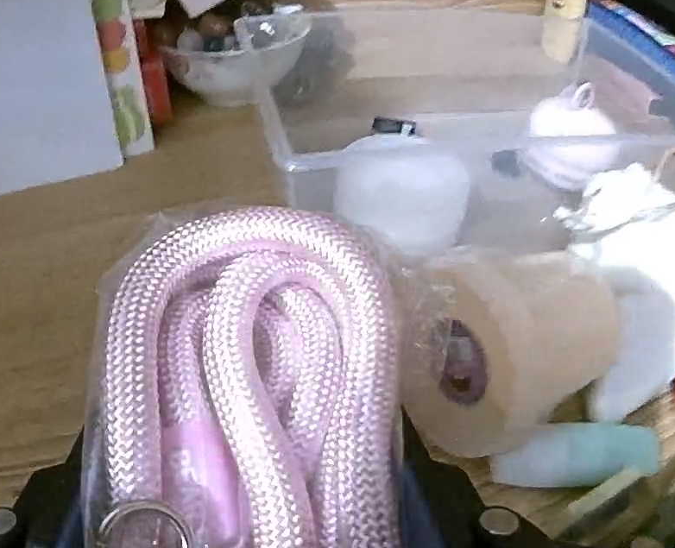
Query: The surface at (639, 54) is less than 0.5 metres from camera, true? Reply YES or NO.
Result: YES
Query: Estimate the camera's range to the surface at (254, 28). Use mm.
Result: 281 millimetres
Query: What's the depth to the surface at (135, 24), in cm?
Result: 25.9 centimetres
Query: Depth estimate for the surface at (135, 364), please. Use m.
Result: 0.097 metres
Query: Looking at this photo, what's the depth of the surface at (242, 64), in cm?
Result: 29.9 centimetres
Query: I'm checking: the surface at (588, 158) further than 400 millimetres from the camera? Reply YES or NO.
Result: NO
